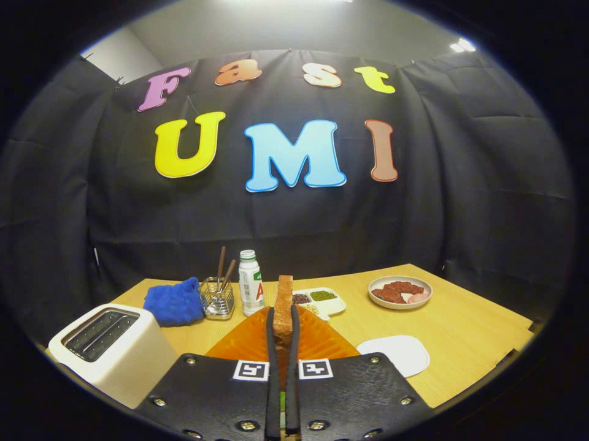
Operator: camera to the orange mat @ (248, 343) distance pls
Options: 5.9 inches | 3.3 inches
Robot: 3.3 inches
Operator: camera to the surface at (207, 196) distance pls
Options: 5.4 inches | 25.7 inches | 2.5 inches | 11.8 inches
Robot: 25.7 inches
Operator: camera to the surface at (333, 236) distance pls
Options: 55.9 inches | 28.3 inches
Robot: 28.3 inches
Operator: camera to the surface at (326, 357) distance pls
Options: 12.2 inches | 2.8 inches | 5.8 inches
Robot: 2.8 inches
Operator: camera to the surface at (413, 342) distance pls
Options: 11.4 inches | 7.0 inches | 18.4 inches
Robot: 11.4 inches
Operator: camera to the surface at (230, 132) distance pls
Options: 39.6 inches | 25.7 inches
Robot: 25.7 inches
